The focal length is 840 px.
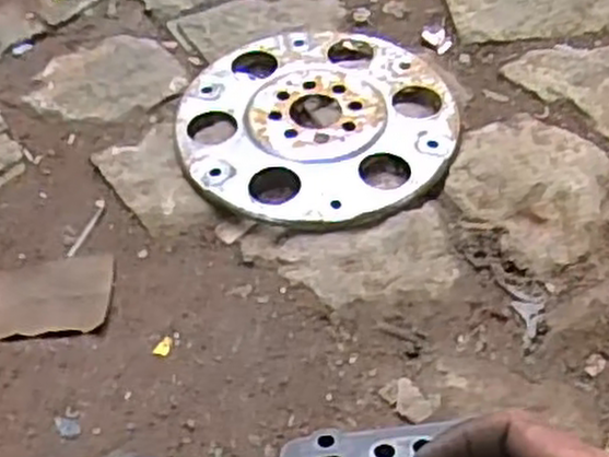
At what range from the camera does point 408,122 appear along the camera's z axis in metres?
0.774

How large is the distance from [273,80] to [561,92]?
0.925 ft

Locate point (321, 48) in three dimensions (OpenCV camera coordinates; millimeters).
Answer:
(18, -182, 847)

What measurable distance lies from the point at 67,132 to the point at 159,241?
0.163 m

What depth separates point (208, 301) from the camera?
2.258ft

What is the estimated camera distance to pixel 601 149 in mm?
765

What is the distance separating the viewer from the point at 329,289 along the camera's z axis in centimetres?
68.0

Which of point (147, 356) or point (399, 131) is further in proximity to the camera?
point (399, 131)

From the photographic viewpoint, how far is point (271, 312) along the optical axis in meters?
0.676

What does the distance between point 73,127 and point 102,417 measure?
30.9 cm

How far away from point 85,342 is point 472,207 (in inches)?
13.52

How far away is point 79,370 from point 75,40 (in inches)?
15.11

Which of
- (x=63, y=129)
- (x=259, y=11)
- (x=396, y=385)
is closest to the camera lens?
(x=396, y=385)

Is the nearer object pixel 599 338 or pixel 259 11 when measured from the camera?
pixel 599 338

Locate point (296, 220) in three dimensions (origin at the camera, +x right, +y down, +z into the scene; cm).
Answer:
(-0.7, -0.7, 71.3)

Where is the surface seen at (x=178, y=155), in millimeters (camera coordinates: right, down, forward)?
(-115, -66, 768)

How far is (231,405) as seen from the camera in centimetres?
62.9

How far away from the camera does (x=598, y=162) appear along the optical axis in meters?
0.752

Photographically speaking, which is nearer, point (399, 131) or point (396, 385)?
point (396, 385)

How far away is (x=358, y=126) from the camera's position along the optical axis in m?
0.767

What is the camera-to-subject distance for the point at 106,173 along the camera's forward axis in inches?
30.34

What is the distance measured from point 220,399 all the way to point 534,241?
29.0 cm

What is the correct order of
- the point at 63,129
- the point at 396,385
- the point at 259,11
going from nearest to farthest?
the point at 396,385 → the point at 63,129 → the point at 259,11
